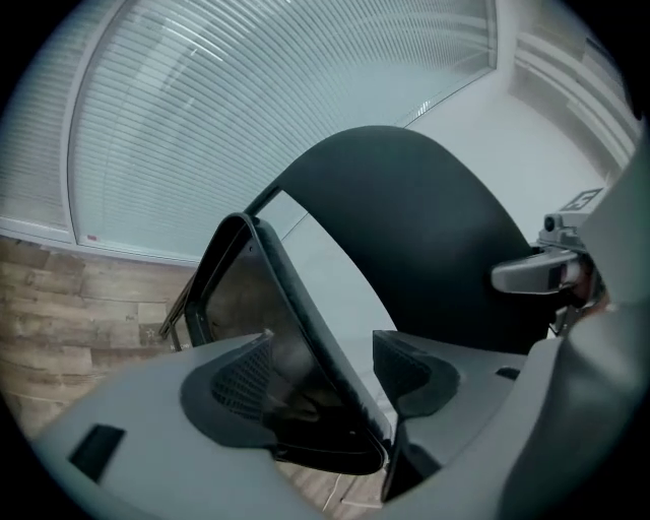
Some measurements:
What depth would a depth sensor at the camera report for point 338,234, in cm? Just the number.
20.1
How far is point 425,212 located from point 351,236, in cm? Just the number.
9.5
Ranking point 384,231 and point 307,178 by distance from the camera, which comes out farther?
point 307,178
